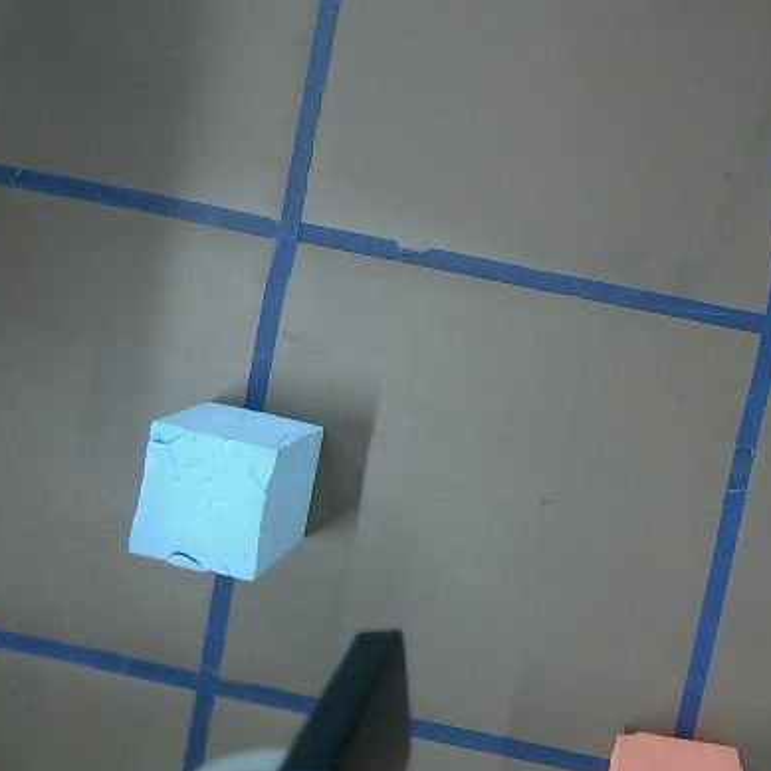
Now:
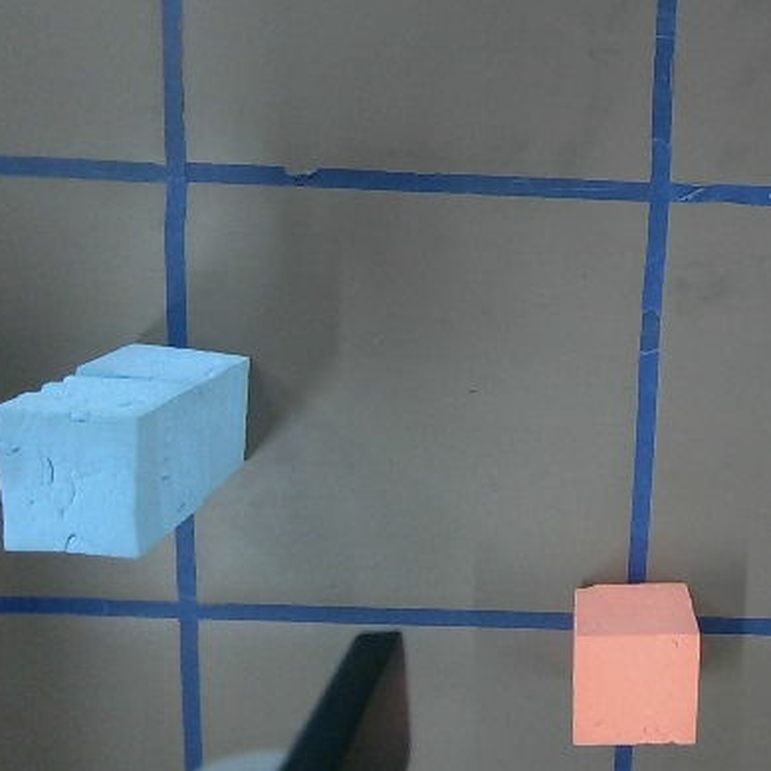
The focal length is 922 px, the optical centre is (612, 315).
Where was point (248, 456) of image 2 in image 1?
[309, 532]
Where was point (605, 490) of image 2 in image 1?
[666, 630]
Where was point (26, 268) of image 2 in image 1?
[120, 302]
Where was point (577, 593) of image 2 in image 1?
[620, 739]
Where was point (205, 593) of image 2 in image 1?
[228, 669]
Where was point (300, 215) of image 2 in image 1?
[403, 292]
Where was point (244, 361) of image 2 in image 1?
[319, 432]
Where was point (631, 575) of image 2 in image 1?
[678, 729]
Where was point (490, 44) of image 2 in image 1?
[625, 152]
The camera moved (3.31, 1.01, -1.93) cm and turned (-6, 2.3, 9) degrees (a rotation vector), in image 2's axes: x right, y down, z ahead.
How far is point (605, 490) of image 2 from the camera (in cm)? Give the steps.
In image 1: (666, 630)
Lens distortion: small
Corrected for the turn = (666, 630) rotated by (6, -2.3, -9) degrees = (668, 516)
Parallax in x = 668 - 605 = 63 px
Pixels from centre = 668 - 612 = 56 px
Depth = (focal length * move right - pixels from centre * move ahead) / parallax = (922 * 3.31 - 56 * (-1.93)) / 63 = (3051.82 - (-108.08)) / 63 = 3159.9 / 63 = 50.2 cm
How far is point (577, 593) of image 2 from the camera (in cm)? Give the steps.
In image 1: (620, 739)
Lens distortion: small
Corrected for the turn = (620, 739) rotated by (6, -2.3, -9) degrees = (640, 624)
Parallax in x = 640 - 577 = 63 px
Pixels from centre = 640 - 612 = 28 px
Depth = (focal length * move right - pixels from centre * move ahead) / parallax = (922 * 3.31 - 28 * (-1.93)) / 63 = (3051.82 - (-54.04)) / 63 = 3105.86 / 63 = 49.3 cm
